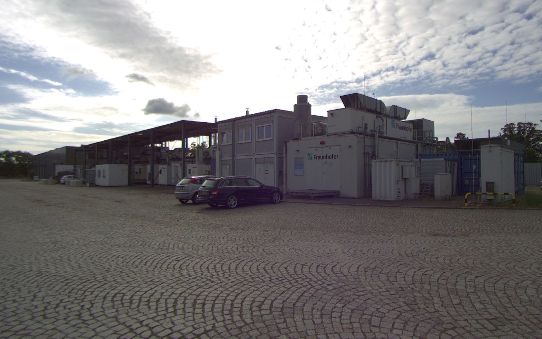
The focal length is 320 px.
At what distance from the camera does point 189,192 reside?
56.2 feet

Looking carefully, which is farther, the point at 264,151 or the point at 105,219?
the point at 264,151

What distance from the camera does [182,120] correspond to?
33889 millimetres

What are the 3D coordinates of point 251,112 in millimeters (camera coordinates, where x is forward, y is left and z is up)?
(24058, 1464, 4102)

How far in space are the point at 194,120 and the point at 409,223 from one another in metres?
29.7

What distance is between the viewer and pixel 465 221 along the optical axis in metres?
9.99

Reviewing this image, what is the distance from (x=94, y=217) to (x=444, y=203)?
46.6 feet

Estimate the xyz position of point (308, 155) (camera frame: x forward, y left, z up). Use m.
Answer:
(20.32, -2.38, 0.89)

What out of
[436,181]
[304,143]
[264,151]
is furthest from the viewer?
[264,151]

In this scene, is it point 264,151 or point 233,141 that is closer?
point 264,151

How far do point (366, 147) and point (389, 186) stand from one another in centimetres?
324

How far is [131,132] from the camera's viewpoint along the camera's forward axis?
44.8 meters

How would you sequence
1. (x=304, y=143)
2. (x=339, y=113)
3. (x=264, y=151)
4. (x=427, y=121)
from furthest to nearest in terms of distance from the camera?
(x=427, y=121), (x=264, y=151), (x=304, y=143), (x=339, y=113)

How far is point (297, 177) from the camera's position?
20947 millimetres

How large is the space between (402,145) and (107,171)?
37.7 metres

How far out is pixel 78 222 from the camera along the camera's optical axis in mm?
10081

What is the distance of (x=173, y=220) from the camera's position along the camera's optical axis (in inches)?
437

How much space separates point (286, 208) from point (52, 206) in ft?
37.7

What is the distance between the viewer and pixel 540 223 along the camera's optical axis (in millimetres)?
9445

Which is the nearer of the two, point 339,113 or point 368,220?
point 368,220

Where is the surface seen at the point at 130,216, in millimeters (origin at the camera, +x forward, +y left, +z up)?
(12163, 5183, -1682)

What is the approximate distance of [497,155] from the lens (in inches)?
556

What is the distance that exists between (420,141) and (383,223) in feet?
53.4
